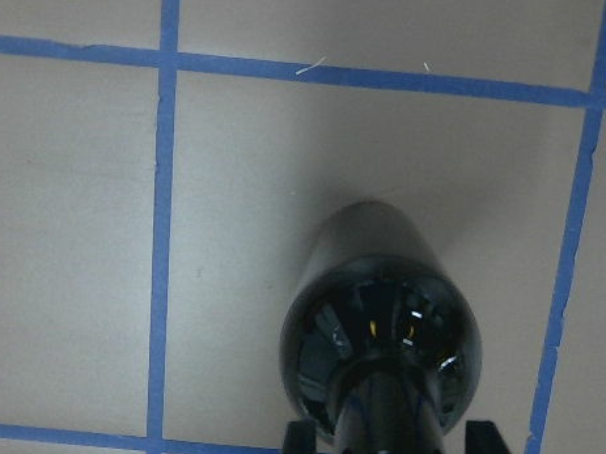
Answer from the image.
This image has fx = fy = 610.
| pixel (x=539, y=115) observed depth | 13.1in |
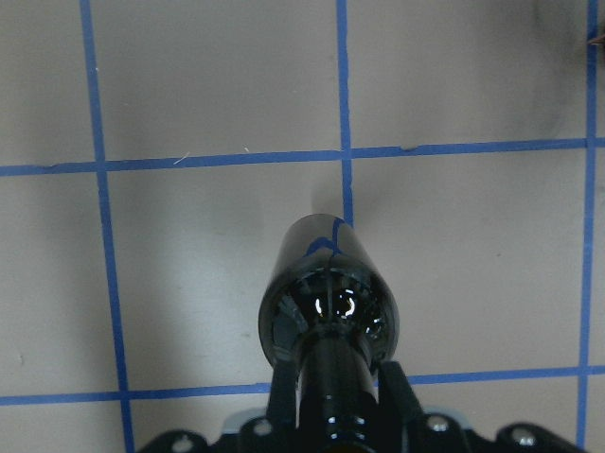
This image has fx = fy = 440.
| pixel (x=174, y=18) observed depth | 16.2in |
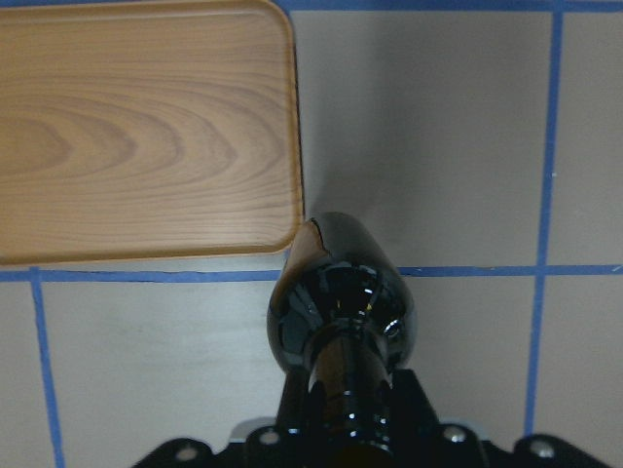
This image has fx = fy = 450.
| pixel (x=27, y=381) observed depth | 17.5in |
